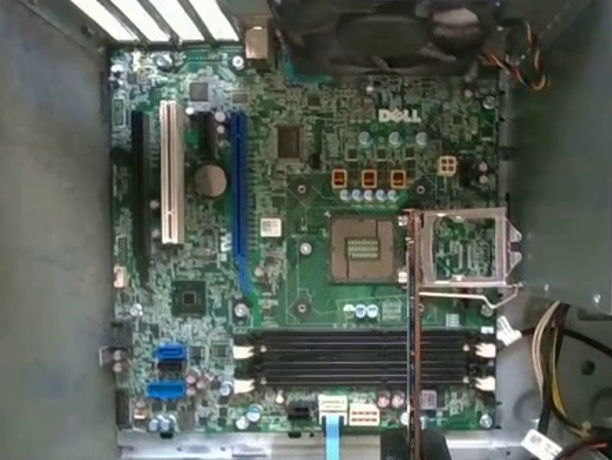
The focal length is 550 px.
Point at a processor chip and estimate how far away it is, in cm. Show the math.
Position in the image: (363, 241)
Edge pixels: (363, 218), (363, 283)
Size in pixels = 283 − 218 = 65 px
True size ≈ 4.1 cm
Distance = focal length × true size ÷ size in pixels = 550 × 4.1 ÷ 65 = 34.7 cm
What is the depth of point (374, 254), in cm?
34.6
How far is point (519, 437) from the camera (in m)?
0.365
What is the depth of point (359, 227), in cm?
34.4
